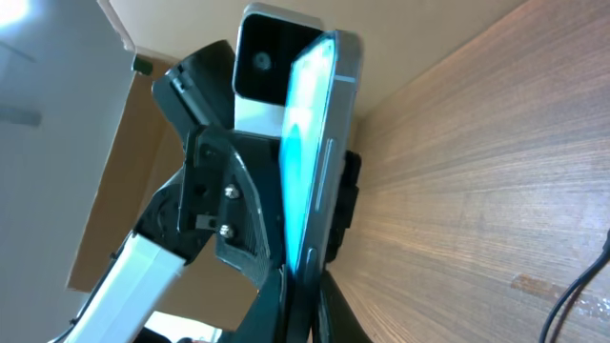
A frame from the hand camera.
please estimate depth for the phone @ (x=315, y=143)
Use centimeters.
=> 7.7cm.
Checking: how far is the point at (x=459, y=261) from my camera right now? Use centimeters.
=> 40.5cm.
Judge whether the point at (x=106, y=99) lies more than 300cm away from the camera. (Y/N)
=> N.
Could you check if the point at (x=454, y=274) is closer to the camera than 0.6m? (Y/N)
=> Y.
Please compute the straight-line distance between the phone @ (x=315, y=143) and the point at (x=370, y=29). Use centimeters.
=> 59.8cm.
